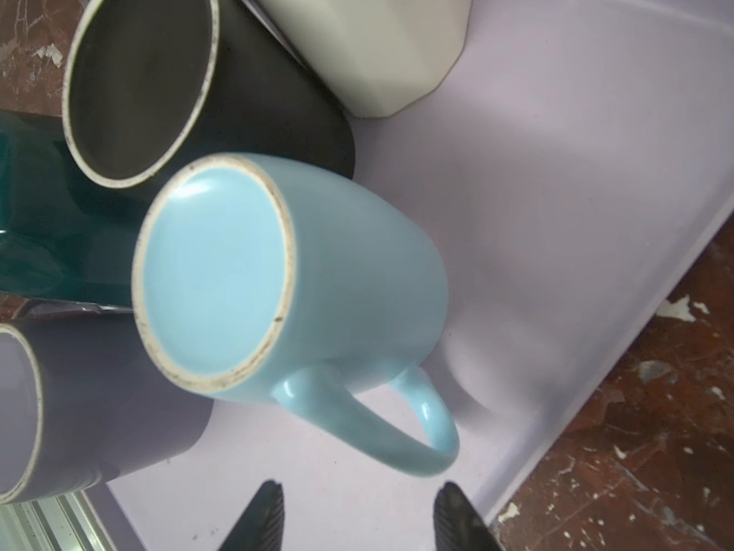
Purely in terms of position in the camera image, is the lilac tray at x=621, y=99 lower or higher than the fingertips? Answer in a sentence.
In the camera image, the lilac tray at x=621, y=99 appears higher than the fingertips.
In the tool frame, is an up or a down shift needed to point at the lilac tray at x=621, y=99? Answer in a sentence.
In the gripper's frame, pointing straight at the lilac tray at x=621, y=99 requires the gripper to move up.
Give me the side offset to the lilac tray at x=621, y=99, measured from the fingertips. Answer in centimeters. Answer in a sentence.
In the left-right direction, the lilac tray at x=621, y=99 is displaced from the claw by 10.8 centimeters to the right.
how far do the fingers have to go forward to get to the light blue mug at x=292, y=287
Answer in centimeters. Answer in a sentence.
Measured along the approach axis, the fingertips are short of the light blue mug at x=292, y=287 by 1.4 centimeters.
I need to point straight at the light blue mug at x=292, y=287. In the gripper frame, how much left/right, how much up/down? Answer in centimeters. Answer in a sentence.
The in-plane displacement from the gripper axis to the light blue mug at x=292, y=287 amounts to 1.3 centimeters to the left and 4.8 centimeters up.
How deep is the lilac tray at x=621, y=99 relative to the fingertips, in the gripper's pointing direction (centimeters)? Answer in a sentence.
The along-axis distance from the fingertips to the lilac tray at x=621, y=99 works out to 10.0 centimeters.
